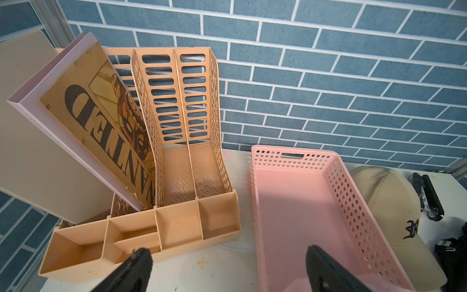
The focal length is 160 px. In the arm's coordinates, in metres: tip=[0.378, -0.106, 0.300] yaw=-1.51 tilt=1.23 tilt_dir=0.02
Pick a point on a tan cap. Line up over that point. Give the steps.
Tan cap: at (388, 193)
Where the gripper would land: below the image
Error right in the image ≈ 0.376 m
Error up in the image ≈ 0.165 m
Image right, in the arm's axes = (cos(yaw), sin(yaw)) = (cos(-1.51), sin(-1.51)) = (0.061, -0.998)
Image up, in the arm's axes = (-sin(yaw), cos(yaw)) = (0.998, 0.061)
Move = error right · image right + error up · image up = 0.376 · (0.061, -0.998) + 0.165 · (0.998, 0.061) = (0.188, -0.365) m
Target = tip + move = (0.378, -0.106) + (0.188, -0.365) = (0.566, -0.471) m
Distance to move = √(0.188² + (-0.365)²) = 0.411 m
Lined up to begin with (within 0.02 m)? 0.411 ≥ 0.02, so no
